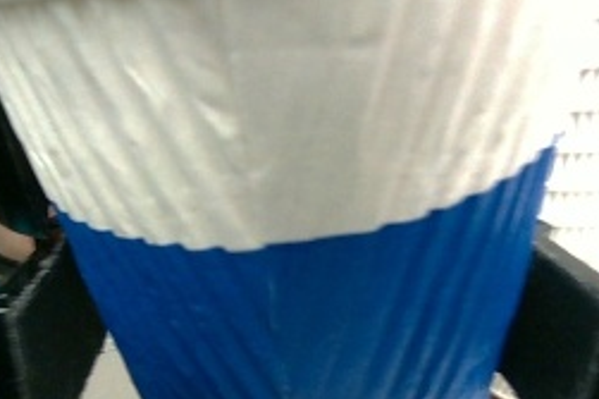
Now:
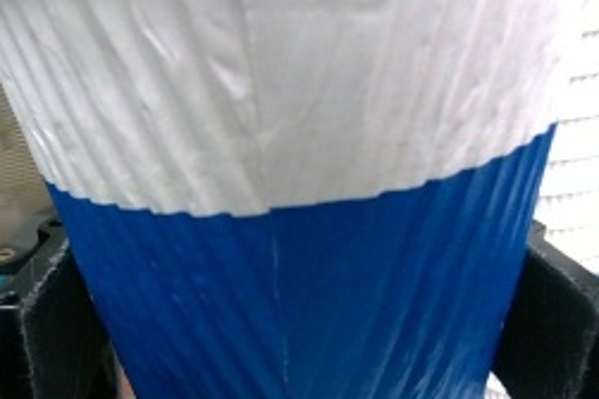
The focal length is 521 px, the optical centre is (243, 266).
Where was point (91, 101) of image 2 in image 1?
moved
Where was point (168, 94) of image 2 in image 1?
moved
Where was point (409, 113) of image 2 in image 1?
moved
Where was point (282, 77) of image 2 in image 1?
moved
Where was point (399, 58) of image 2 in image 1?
moved
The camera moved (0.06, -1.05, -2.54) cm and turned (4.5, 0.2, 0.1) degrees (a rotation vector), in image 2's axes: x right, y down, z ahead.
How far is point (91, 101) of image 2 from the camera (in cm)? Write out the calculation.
Same point in image 1: it moved, so can't triangulate
Estimated depth ≈ 5.4 cm
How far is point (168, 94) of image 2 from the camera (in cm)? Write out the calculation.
Same point in image 1: it moved, so can't triangulate
Estimated depth ≈ 5.0 cm
